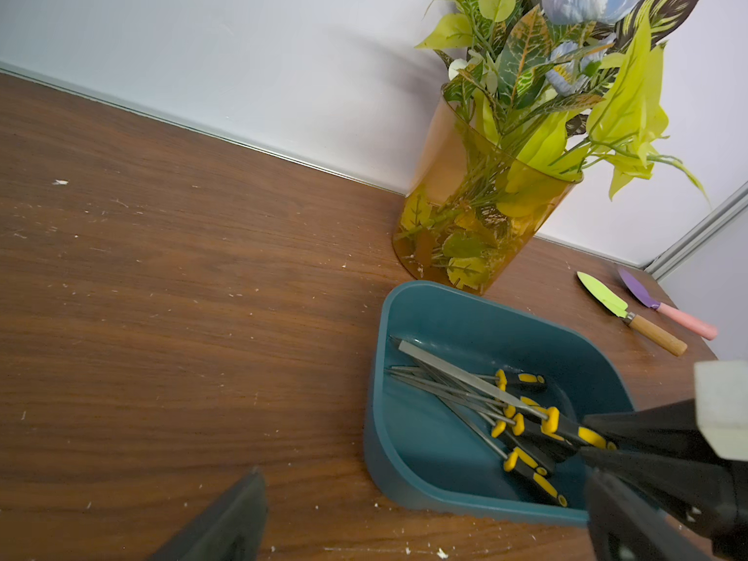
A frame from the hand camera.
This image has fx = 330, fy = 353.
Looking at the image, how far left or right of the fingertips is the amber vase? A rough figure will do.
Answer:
Best guess: 0.06 metres to the right.
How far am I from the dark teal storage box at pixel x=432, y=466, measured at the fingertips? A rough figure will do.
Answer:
I estimate 0.18 metres.
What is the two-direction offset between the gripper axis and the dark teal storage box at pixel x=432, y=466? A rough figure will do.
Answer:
Move the gripper 0.01 metres to the right and 0.14 metres down.
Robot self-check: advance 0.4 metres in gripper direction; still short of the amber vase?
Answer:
no
